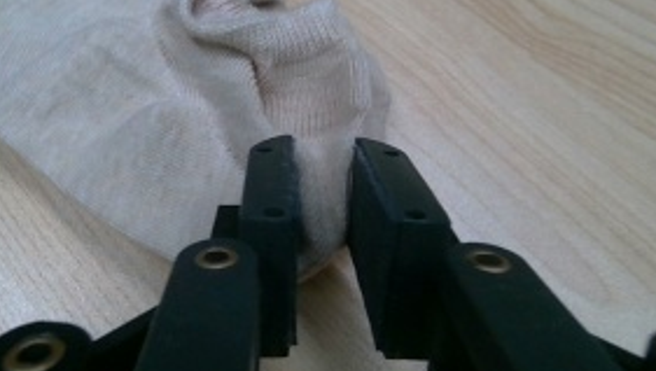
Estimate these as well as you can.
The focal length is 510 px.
The depth at the spot at pixel column 482, row 201 is 13.1 cm.
Of the spot at pixel column 278, row 3 and the spot at pixel column 229, row 274, the camera is closer to the spot at pixel column 229, row 274.
Judging by eye, the spot at pixel column 241, row 222 is 7.5 cm from the camera.
Between the spot at pixel column 570, row 71 and the spot at pixel column 437, row 190, the more distant from the lens is the spot at pixel column 570, row 71.
Along the camera's viewing axis, the spot at pixel column 246, row 71 is 12.0 cm out.
